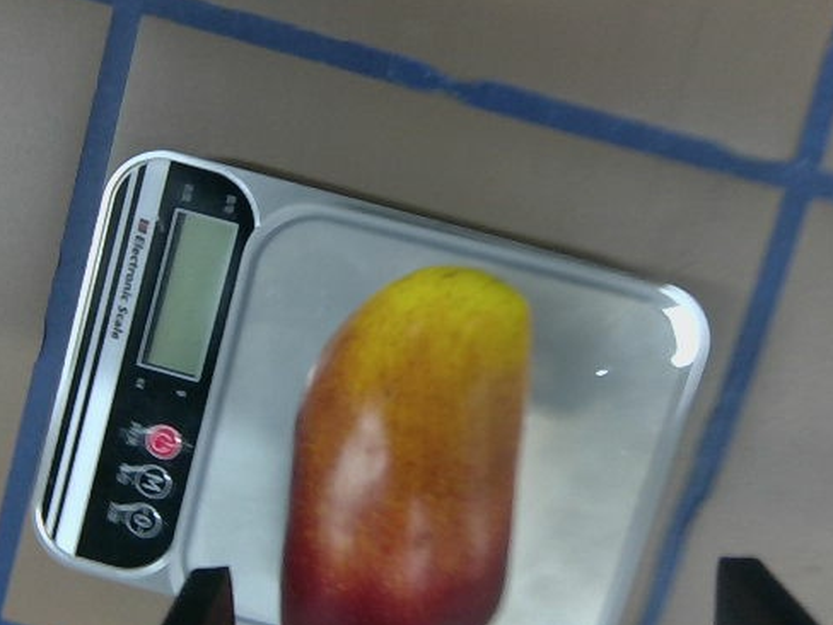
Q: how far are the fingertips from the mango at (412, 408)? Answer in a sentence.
The distance from the fingertips to the mango at (412, 408) is 4.8 centimeters.
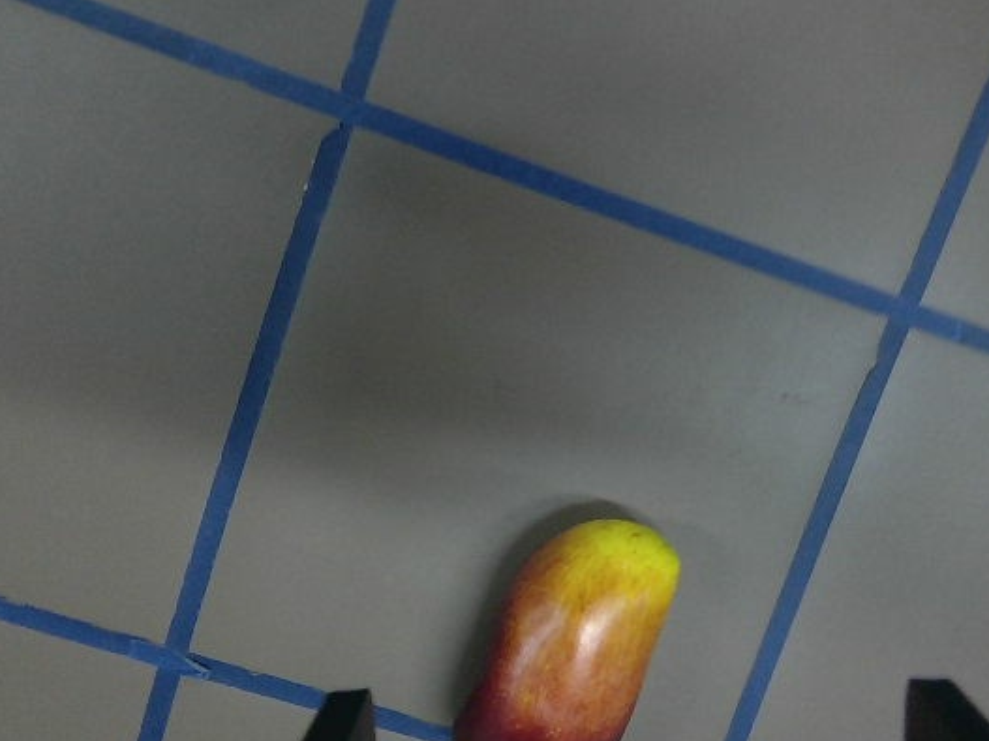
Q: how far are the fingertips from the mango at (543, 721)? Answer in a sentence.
The distance from the fingertips to the mango at (543, 721) is 16.6 centimeters.
